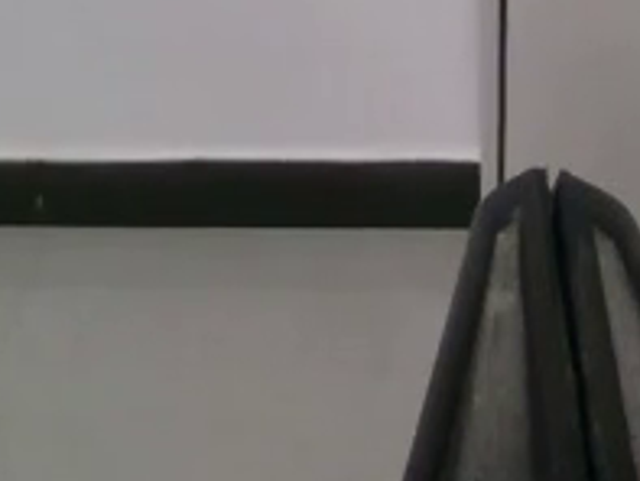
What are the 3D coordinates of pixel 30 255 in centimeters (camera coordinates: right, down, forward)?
(-24.3, 1.3, 95.5)

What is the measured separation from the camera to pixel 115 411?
2.716 ft

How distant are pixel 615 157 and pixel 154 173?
0.479m

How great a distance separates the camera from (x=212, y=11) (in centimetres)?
81.6

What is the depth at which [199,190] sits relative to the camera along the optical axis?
925 millimetres

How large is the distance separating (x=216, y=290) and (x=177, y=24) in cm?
21.8

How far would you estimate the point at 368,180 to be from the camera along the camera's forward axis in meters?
0.897

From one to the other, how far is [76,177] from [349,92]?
0.246 meters

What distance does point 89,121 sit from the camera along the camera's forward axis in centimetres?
90.1

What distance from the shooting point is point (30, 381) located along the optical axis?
0.858 metres

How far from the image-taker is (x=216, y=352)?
33.67 inches

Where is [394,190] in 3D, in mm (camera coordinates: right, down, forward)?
(64, -42, 902)

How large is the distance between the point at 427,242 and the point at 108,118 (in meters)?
0.280

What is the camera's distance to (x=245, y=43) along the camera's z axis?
832mm

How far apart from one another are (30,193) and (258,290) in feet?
0.706

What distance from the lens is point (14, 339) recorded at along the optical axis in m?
0.890

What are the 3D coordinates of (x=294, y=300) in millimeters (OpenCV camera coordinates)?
(-19, 49, 885)
